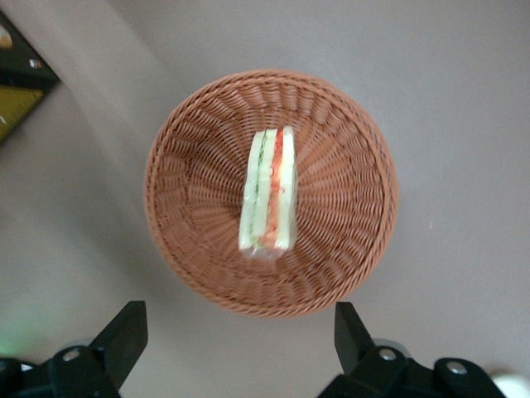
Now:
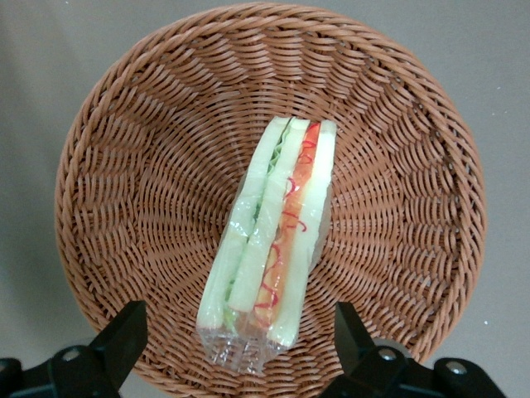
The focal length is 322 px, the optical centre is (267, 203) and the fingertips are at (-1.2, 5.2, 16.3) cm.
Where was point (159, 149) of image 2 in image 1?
[194, 169]
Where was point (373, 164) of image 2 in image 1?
[324, 143]
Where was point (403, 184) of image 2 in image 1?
[346, 150]
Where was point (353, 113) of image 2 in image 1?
[303, 116]
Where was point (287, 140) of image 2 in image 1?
[266, 145]
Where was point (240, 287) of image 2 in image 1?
[256, 226]
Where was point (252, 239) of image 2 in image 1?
[257, 202]
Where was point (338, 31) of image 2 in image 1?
[275, 79]
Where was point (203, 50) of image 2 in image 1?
[206, 107]
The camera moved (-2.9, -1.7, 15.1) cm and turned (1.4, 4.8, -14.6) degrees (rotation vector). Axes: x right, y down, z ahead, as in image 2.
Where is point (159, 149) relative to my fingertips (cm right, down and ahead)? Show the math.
Match in image 1: (194, 169)
Lens distortion: small
Corrected for the turn = (194, 169) rotated by (-1.4, -4.8, 14.6) degrees = (176, 155)
Parallax in x = 176 - 159 = 17 px
Pixels from centre = 176 - 267 = -91 px
Depth = (focal length * move right - pixels from centre * move ahead) / parallax = (322 * (-2.9) - (-91) * 15.1) / 17 = (-933.8 - (-1374.1)) / 17 = 440.3 / 17 = 25.9 cm
Right of the camera = (x - centre x) * depth / focal length = (159 - 267) * 25.9 / 322 = -8.7 cm
Down from the camera = (y - centre y) * depth / focal length = (149 - 203) * 25.9 / 322 = -4.3 cm
From the fingertips = (right, down, depth) - fingertips = (-8.7, -4.3, 25.9) - (-1.2, 5.2, 16.3) = (-7.5, -9.5, 9.6) cm
Would closing now pinch that exact spot? no
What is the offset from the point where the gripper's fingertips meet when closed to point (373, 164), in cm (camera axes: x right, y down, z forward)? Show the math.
Match in image 1: (324, 143)
Lens distortion: small
Corrected for the turn = (324, 143) rotated by (-1.4, -4.8, 14.6) degrees = (309, 164)
Parallax in x = 309 - 373 = -64 px
Pixels from centre = 309 - 267 = 42 px
Depth = (focal length * move right - pixels from centre * move ahead) / parallax = (322 * (-2.9) - 42 * 15.1) / (-64) = (-933.8 - 634.2) / (-64) = -1568 / (-64) = 24.5 cm
Right of the camera = (x - centre x) * depth / focal length = (373 - 267) * 24.5 / 322 = 8.1 cm
Down from the camera = (y - centre y) * depth / focal length = (164 - 203) * 24.5 / 322 = -3.0 cm
From the fingertips = (right, down, depth) - fingertips = (8.1, -3.0, 24.5) - (-1.2, 5.2, 16.3) = (9.3, -8.2, 8.2) cm
Would closing now pinch that exact spot? no
